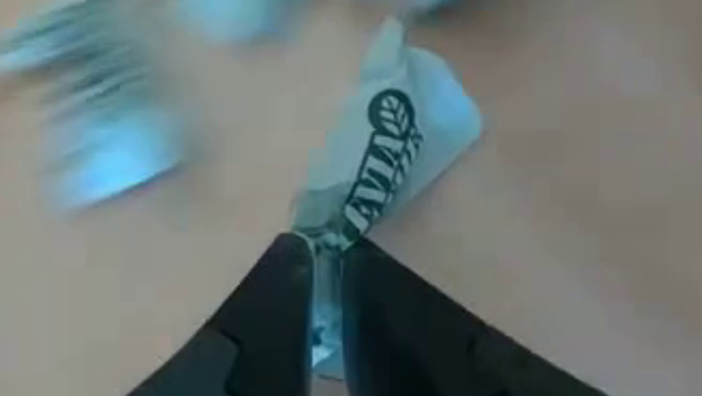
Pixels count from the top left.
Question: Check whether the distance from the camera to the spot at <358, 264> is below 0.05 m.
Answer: No

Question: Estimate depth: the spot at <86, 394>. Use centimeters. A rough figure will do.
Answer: Roughly 11 cm

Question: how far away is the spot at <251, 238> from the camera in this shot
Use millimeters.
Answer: Roughly 124 mm

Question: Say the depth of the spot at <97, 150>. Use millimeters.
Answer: Roughly 116 mm

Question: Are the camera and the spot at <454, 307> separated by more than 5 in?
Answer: No

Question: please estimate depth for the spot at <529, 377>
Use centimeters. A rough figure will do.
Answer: Roughly 7 cm

